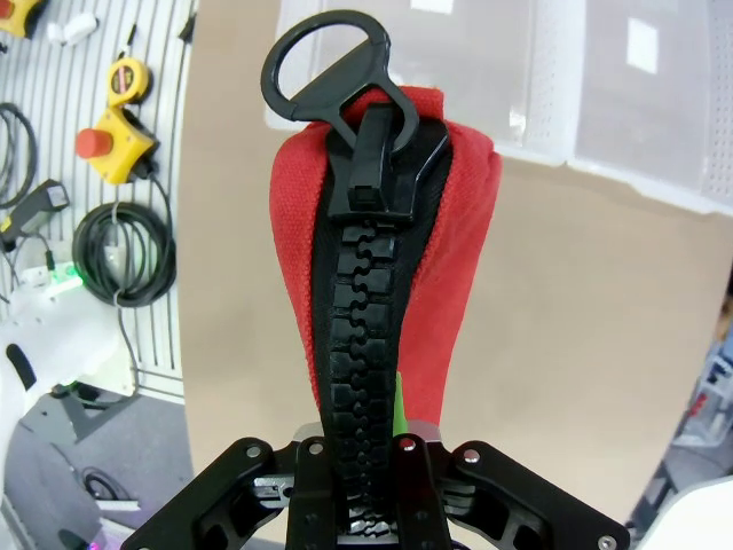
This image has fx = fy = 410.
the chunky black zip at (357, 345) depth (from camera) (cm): 9.0
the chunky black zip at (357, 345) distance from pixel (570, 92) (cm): 26.3
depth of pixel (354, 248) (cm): 9.0
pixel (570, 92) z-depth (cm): 24.9
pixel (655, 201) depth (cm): 33.2
